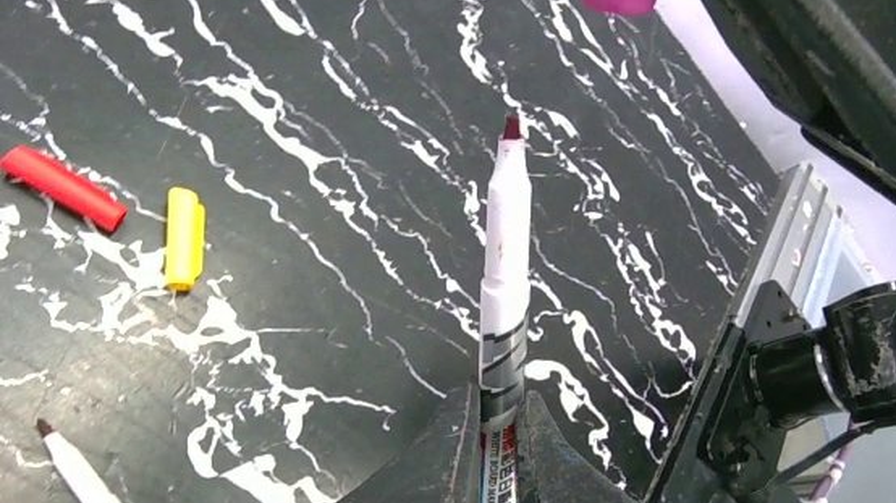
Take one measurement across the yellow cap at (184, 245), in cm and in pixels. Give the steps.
Physical span ≈ 4.4 cm
Edge pixels: (182, 293), (187, 188)
Span in pixels = sqrt((187 - 182)^2 + (293 - 188)^2) = 105 px
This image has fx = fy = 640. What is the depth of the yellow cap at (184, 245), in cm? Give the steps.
Depth = focal length * physical span / span in pixels = 640 * 4.4 / 105 = 26.8 cm
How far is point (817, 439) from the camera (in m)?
0.514
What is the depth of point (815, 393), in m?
0.432
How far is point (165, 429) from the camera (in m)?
0.244
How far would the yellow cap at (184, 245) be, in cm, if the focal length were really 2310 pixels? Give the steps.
Depth = focal length * physical span / span in pixels = 2310 * 4.4 / 105 = 96.8 cm
